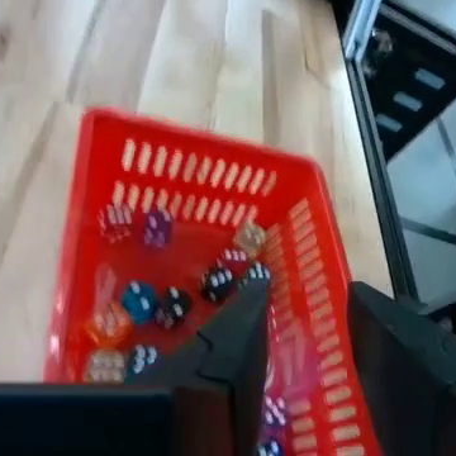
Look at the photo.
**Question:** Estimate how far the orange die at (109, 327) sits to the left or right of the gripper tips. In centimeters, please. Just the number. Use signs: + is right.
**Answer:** -7.4

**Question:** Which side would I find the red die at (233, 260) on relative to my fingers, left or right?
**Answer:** left

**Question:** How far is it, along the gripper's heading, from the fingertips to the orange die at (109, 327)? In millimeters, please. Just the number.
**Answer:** 44

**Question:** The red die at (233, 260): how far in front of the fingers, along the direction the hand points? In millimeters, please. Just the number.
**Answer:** 95

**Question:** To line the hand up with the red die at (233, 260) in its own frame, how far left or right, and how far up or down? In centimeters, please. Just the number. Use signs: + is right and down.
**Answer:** [-2.8, 3.0]

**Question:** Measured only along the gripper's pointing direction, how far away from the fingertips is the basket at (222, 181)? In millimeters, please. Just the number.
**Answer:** 106

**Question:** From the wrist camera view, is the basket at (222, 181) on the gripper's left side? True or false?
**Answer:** True

